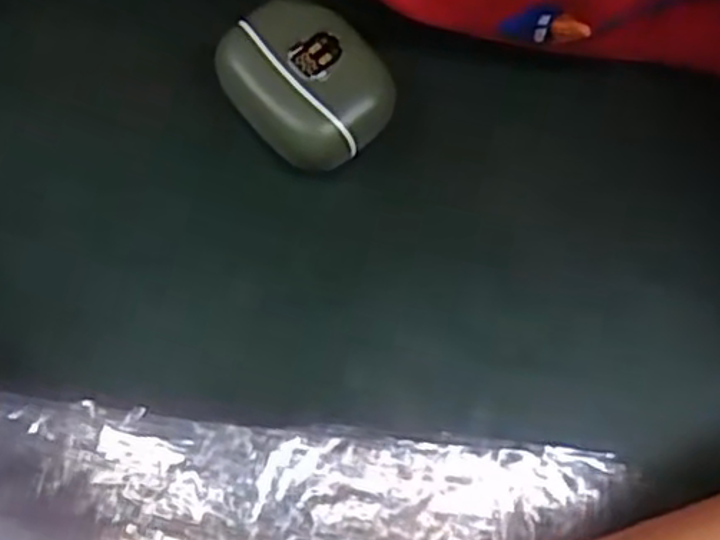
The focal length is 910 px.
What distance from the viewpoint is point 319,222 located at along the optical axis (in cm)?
31.2

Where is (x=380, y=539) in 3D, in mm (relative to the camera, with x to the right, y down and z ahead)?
(6, 81, 278)

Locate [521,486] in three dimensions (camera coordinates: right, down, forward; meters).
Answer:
(0.049, 0.066, 0.286)

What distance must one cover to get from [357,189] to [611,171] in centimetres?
8.5

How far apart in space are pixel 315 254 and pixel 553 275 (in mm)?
78

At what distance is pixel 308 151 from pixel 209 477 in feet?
0.358

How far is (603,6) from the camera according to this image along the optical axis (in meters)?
0.274

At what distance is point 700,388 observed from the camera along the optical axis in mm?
296

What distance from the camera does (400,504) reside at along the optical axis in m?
0.282

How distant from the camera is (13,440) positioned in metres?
0.284

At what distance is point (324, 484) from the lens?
0.924ft

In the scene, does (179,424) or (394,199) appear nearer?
(179,424)

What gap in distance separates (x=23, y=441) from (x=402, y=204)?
14.8cm

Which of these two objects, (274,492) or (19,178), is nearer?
(274,492)

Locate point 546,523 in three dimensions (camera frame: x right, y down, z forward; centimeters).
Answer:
(5.6, 7.6, 28.3)

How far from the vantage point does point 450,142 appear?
0.319m

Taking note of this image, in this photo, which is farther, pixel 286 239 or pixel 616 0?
pixel 286 239

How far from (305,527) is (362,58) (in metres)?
0.150

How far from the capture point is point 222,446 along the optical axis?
283 millimetres

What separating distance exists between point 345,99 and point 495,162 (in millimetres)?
59

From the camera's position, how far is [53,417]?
0.286 meters
